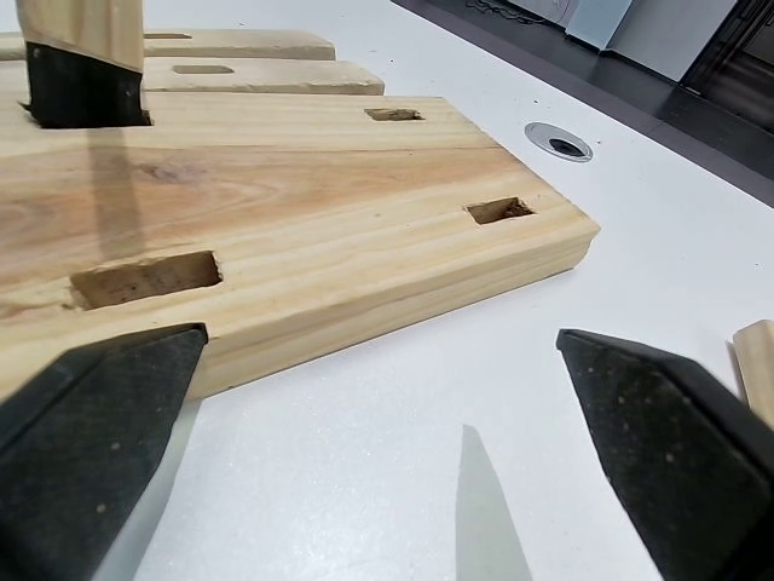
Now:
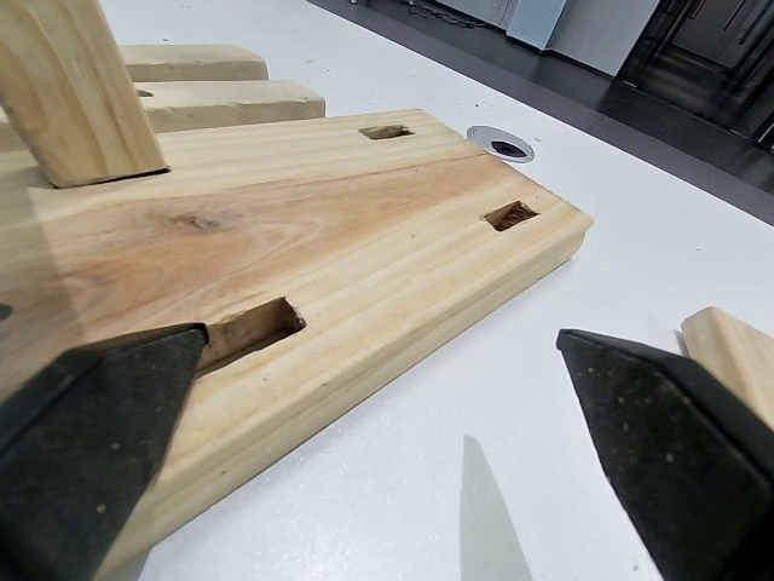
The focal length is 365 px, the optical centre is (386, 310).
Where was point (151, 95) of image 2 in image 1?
[232, 71]
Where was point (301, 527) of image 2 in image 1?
[358, 473]
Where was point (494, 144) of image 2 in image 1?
[552, 142]
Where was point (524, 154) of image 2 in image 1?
[582, 154]
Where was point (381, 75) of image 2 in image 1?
[442, 68]
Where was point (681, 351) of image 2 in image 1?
[730, 361]
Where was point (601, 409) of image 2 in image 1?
on the gripper
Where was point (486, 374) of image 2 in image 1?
[532, 362]
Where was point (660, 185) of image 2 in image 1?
[722, 196]
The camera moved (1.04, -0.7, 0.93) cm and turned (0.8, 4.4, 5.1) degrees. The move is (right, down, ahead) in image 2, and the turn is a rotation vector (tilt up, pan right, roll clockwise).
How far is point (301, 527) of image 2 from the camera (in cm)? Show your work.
In image 1: (358, 473)
Lens distortion: small
Corrected for the turn = (358, 473) rotated by (-0.8, -4.4, -5.1) degrees = (344, 484)
Shift in x = 344 - 301 = 43 px
Pixels from centre = 344 - 386 = -42 px
Depth = (focal length * move right - pixels from centre * move ahead) / shift = (365 * 1.04 - (-42) * 0.93) / 43 = (379.6 - (-39.06)) / 43 = 418.66 / 43 = 9.7 cm
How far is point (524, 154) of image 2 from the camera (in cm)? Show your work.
In image 1: (582, 154)
Lens distortion: small
Corrected for the turn = (582, 154) rotated by (-0.8, -4.4, -5.1) degrees = (533, 151)
Shift in x = 533 - 524 = 9 px, too small to triangulate
Depth ≈ 30.0 cm
